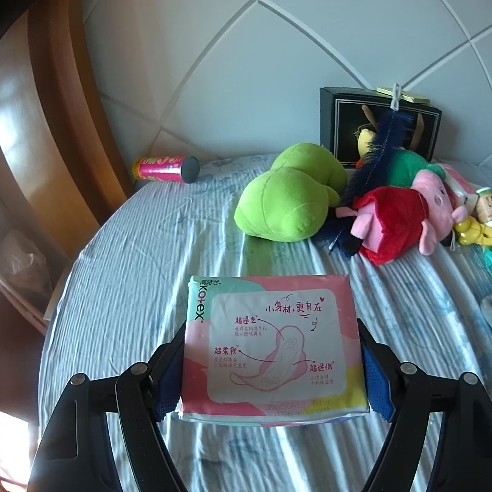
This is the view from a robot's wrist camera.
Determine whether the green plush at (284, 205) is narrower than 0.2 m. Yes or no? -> yes
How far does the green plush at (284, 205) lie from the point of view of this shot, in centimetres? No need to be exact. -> It's roughly 29 cm from the lens.
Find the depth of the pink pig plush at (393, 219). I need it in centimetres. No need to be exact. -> I'd estimate 26 cm.
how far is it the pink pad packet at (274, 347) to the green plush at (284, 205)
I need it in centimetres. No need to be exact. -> The distance is about 22 cm.
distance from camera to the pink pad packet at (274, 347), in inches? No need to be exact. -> The camera is 3 in from the pink pad packet at (274, 347).
